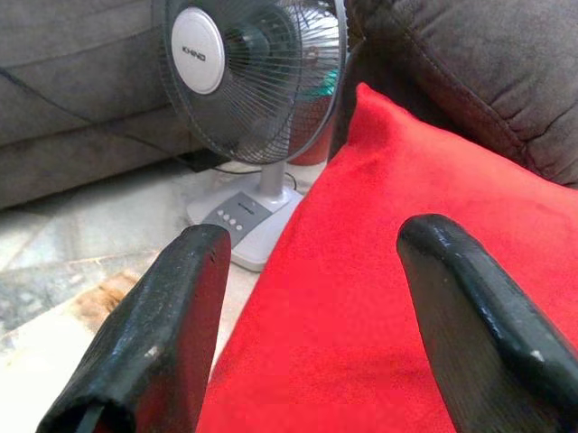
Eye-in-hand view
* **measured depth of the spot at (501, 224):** 22.4 cm.
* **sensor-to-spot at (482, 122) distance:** 28.0 cm.
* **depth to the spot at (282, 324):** 28.5 cm.
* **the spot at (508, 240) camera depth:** 21.9 cm.
